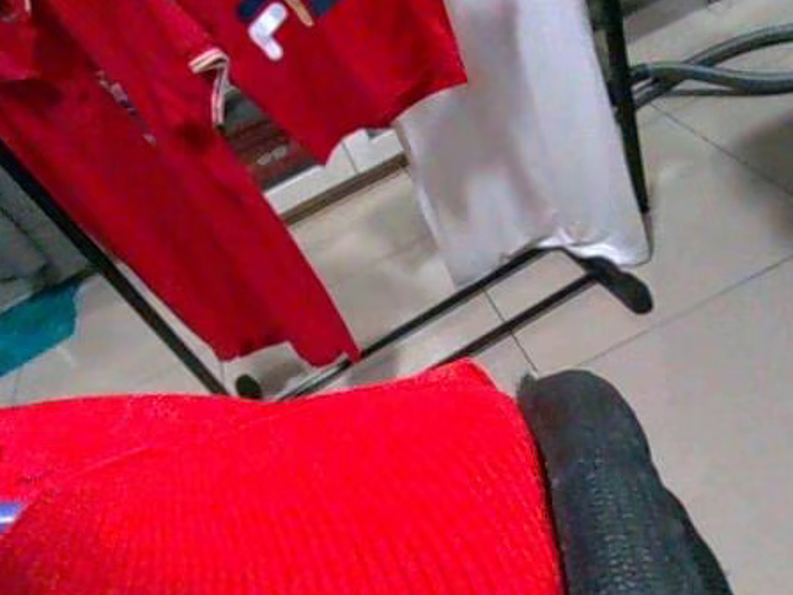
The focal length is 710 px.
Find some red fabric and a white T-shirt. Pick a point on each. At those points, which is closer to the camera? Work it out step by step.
Red fabric: pixel (232, 592), depth ≈ 6.3 cm
White T-shirt: pixel (515, 158), depth ≈ 105.2 cm
Comparison: 6.3 < 105.2
Closer: red fabric
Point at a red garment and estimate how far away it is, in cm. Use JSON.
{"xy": [335, 34], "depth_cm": 82.6}
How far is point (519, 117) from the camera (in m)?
1.000
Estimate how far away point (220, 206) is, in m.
0.845
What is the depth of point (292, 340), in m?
0.972
